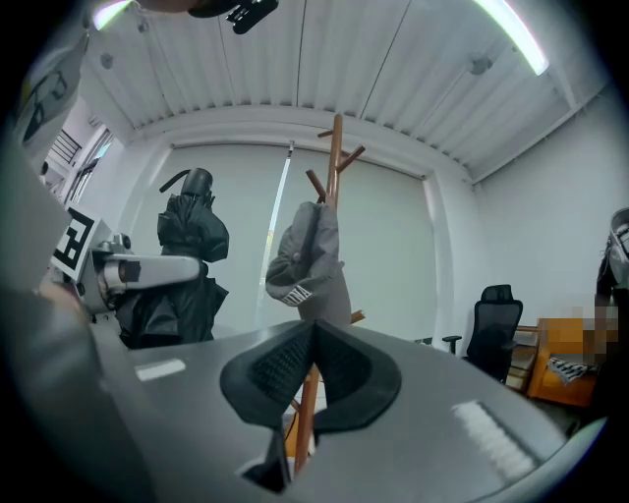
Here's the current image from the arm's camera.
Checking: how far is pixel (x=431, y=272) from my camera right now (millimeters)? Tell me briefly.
Pixel (x=431, y=272) has a depth from the camera of 1347 millimeters.
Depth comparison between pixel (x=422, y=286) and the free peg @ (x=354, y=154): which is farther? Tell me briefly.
Comparing pixel (x=422, y=286) with the free peg @ (x=354, y=154), the object at greater depth is pixel (x=422, y=286).
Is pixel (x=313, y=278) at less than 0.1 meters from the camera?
no
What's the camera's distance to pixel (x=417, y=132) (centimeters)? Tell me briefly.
From where the picture was taken, pixel (x=417, y=132) is about 134 centimeters away.
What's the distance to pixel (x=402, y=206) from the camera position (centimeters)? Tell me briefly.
In this image, the depth of pixel (x=402, y=206) is roughly 148 centimeters.
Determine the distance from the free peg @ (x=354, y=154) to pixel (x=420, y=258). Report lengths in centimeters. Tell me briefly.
The straight-line distance between the free peg @ (x=354, y=154) and pixel (x=420, y=258) is 146 centimeters.
